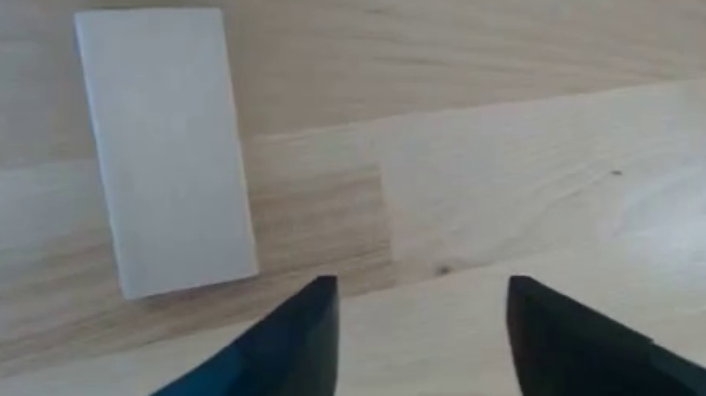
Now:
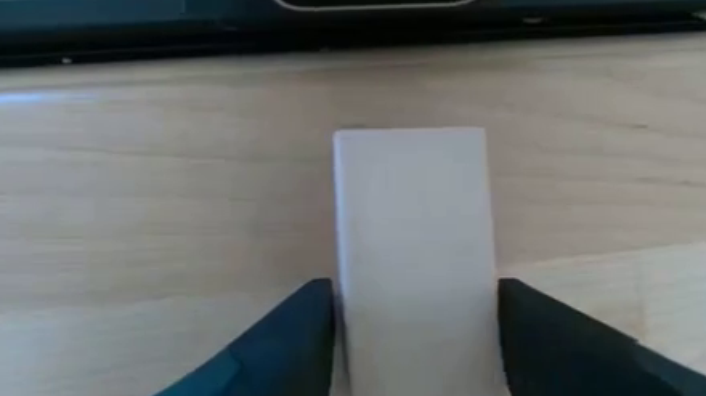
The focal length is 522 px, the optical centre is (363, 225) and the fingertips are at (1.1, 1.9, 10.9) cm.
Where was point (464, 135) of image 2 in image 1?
[199, 15]
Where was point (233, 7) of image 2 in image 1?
out of view
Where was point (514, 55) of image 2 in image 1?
out of view
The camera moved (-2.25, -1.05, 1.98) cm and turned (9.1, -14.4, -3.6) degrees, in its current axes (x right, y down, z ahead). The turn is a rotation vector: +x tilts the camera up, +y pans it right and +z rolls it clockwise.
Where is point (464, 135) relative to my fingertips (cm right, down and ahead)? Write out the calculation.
Match in image 1: (199, 15)
Lens distortion: small
Without the rotation = (199, 15) rotated by (-9.1, 14.4, 3.6) degrees = (349, 108)
Parallax in x = 349 - 464 = -115 px
Pixels from centre = 349 - 363 = -14 px
Depth = (focal length * move right - pixels from centre * move ahead) / parallax = (522 * (-2.25) - (-14) * 1.98) / (-115) = (-1174.5 - (-27.72)) / (-115) = -1146.78 / (-115) = 10.0 cm
Right of the camera = (x - centre x) * depth / focal length = (464 - 363) * 10.0 / 522 = 1.9 cm
Down from the camera = (y - centre y) * depth / focal length = (135 - 225) * 10.0 / 522 = -1.7 cm
Offset = (right, down, depth) - fingertips = (1.9, -1.7, 10.0) - (1.1, 1.9, 10.9) = (0.8, -3.6, -0.9) cm
Between the fingers? no
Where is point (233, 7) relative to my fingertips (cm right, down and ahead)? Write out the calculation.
Match in image 1: out of view, so can't triangulate
Estimated depth ≈ 9.9 cm
Right of the camera = (x - centre x) * depth / focal length = (233 - 363) * 9.9 / 522 = -2.5 cm
Down from the camera = (y - centre y) * depth / focal length = (7 - 225) * 9.9 / 522 = -4.1 cm
Offset = (right, down, depth) - fingertips = (-2.5, -4.1, 9.9) - (1.1, 1.9, 10.9) = (-3.6, -6.0, -1.0) cm
Between the fingers? no
